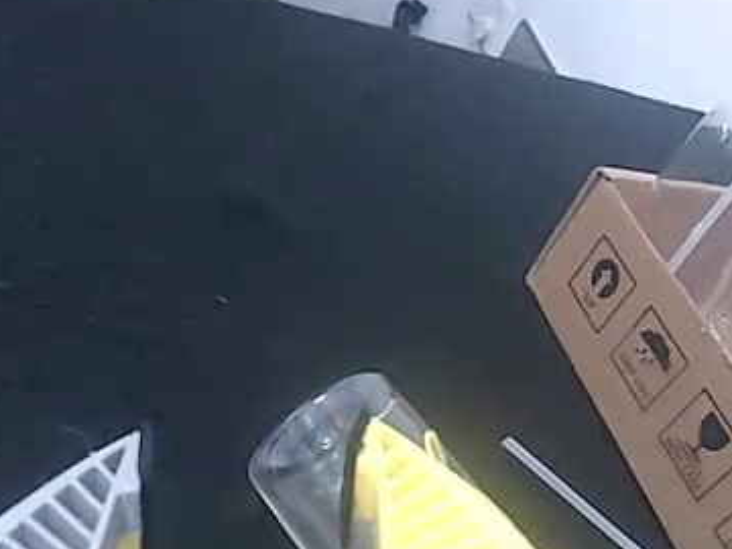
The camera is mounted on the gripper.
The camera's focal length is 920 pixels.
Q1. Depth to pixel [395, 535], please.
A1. Around 4.5 inches

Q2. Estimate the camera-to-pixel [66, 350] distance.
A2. Around 9.8 inches

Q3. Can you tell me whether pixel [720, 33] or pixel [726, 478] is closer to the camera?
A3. Pixel [726, 478]

